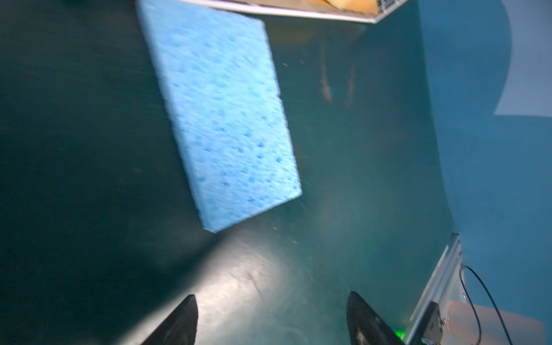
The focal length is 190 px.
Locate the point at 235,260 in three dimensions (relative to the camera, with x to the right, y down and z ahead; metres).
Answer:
(-0.025, 0.047, 0.135)

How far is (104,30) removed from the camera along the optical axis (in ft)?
0.313

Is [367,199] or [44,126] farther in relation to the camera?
[367,199]

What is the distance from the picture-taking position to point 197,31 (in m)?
0.108

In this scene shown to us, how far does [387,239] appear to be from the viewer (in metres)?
0.262

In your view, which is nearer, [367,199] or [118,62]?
[118,62]

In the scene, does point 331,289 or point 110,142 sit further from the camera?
point 331,289

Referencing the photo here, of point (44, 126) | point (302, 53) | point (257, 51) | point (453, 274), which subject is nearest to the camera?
point (44, 126)

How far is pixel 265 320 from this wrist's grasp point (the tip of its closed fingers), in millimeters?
69

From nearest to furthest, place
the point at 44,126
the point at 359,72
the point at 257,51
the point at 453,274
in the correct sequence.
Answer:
1. the point at 44,126
2. the point at 257,51
3. the point at 359,72
4. the point at 453,274

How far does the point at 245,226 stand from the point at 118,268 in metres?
0.073

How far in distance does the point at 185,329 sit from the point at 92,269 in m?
0.056

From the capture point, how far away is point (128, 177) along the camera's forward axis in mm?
99

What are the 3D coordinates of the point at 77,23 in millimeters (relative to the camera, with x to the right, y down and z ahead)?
(-90, -72, 90)

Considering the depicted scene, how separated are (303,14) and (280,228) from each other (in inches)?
7.11

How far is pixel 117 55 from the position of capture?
9.8 cm

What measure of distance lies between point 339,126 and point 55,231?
0.220 meters

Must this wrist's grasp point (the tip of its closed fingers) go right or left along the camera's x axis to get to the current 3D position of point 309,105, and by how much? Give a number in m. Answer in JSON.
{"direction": "right", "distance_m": 0.035}

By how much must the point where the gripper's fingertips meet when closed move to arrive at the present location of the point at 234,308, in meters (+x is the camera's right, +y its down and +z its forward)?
(-0.025, 0.026, 0.040)

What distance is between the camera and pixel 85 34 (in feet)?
0.300

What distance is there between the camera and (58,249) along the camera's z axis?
0.280ft

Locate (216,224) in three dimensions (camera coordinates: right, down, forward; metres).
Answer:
(-0.033, 0.020, 0.113)

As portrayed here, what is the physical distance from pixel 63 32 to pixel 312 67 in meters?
0.168

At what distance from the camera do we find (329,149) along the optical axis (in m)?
0.195

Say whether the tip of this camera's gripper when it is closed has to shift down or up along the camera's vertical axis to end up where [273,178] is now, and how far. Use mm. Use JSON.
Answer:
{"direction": "up", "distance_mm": 57}

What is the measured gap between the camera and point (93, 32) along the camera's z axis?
0.305 ft

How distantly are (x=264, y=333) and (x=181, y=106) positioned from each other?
0.510ft
